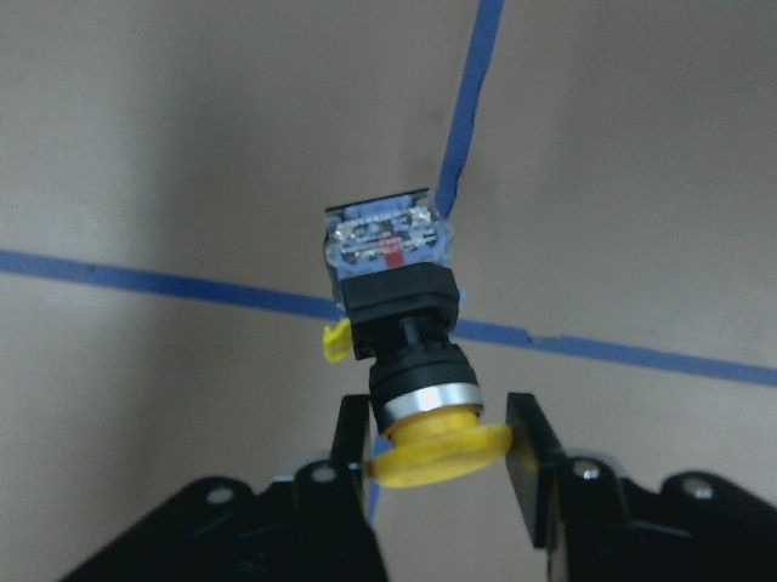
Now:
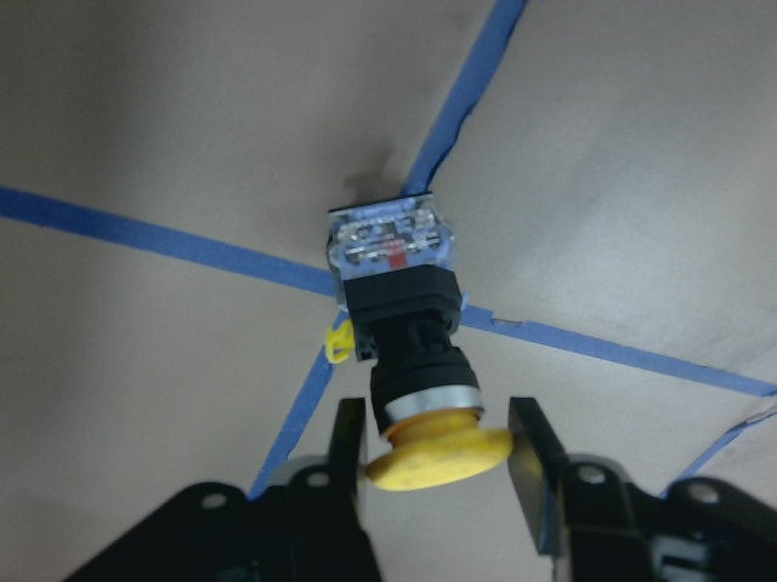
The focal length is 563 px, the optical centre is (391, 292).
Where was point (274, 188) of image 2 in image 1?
hidden
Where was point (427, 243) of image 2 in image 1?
moved
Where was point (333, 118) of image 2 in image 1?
hidden
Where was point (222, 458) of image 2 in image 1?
hidden
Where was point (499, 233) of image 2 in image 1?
[513, 260]
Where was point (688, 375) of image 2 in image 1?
[743, 377]
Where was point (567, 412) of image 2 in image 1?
[633, 428]
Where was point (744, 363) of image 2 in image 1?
out of view
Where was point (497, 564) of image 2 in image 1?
out of view
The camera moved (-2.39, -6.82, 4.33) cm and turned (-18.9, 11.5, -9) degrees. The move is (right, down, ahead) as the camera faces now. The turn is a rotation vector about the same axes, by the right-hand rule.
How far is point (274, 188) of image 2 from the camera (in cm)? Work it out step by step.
Same point in image 1: hidden, so can't triangulate
Estimated depth ≈ 16.7 cm
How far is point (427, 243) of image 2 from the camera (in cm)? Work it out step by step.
Same point in image 1: it moved, so can't triangulate
Estimated depth ≈ 16.8 cm
